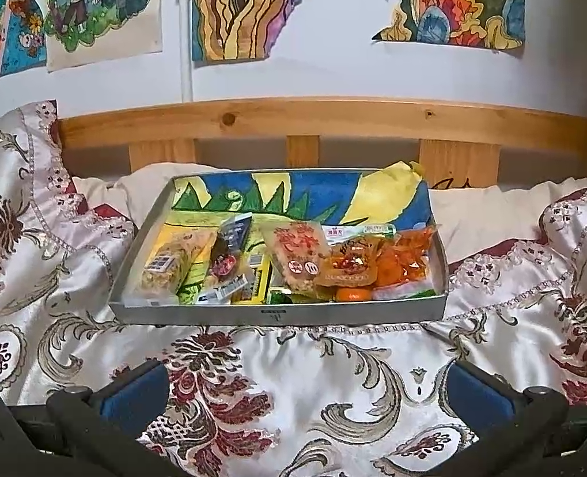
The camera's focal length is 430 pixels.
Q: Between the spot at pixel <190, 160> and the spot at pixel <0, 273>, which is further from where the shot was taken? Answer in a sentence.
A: For the spot at pixel <0, 273> versus the spot at pixel <190, 160>, the deeper object is the spot at pixel <190, 160>.
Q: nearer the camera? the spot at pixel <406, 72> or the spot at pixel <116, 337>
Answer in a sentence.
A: When the spot at pixel <406, 72> and the spot at pixel <116, 337> are compared by distance to the camera, the closer is the spot at pixel <116, 337>.
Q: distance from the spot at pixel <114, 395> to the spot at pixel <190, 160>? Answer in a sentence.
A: Measured point to point, the spot at pixel <114, 395> and the spot at pixel <190, 160> are 22.6in apart.
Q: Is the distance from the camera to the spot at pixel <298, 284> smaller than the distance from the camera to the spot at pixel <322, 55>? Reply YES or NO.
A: YES
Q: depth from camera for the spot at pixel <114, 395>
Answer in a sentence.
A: The spot at pixel <114, 395> appears at a camera distance of 3.7in.
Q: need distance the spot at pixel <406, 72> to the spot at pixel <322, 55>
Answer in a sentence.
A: In the real scene, the spot at pixel <406, 72> and the spot at pixel <322, 55> are separated by 5.0in, point to point.
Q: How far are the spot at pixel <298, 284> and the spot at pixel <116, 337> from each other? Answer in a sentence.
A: The spot at pixel <298, 284> and the spot at pixel <116, 337> are 7.8in apart.
